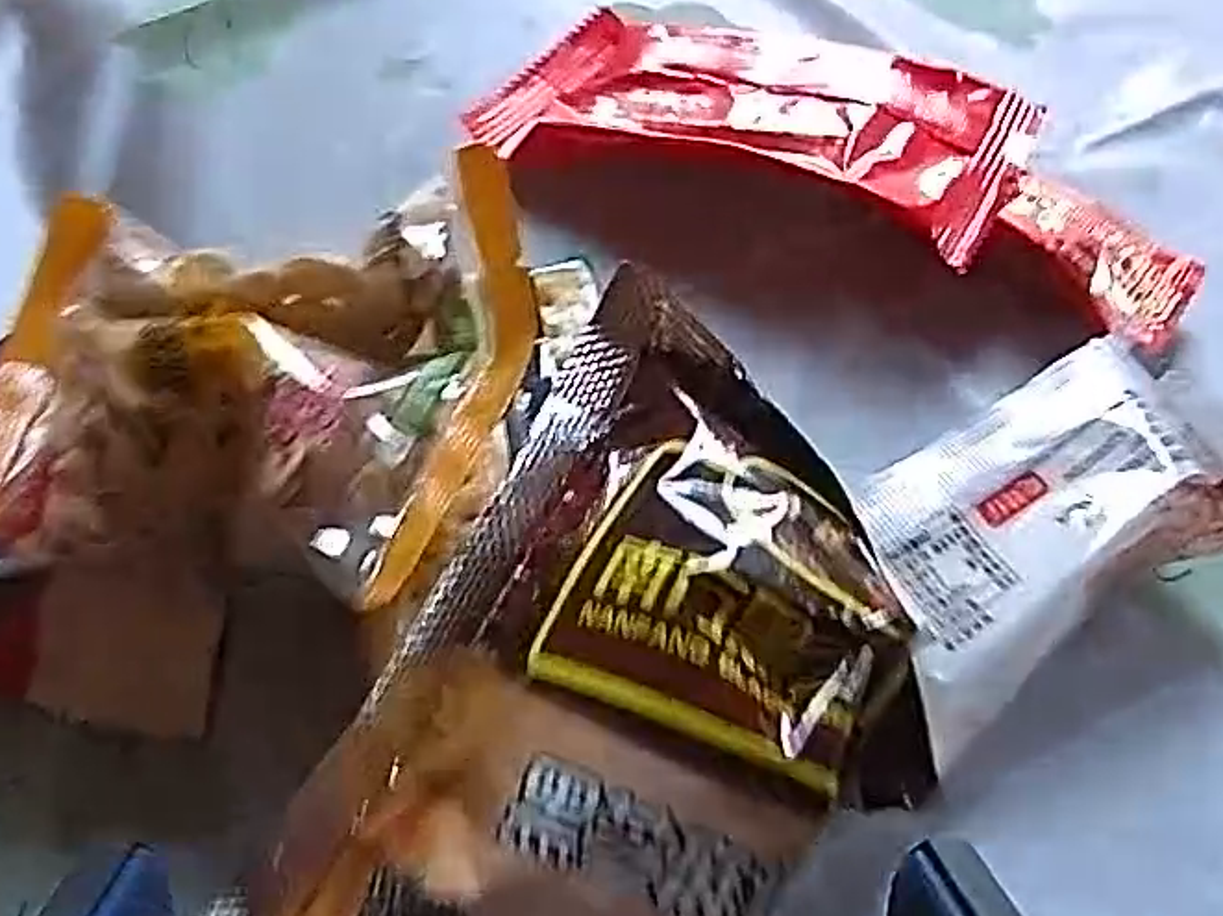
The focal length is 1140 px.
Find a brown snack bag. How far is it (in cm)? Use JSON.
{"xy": [517, 892], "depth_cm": 12.0}
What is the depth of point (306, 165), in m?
0.256
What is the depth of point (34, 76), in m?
0.295
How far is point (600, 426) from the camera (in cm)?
15.2
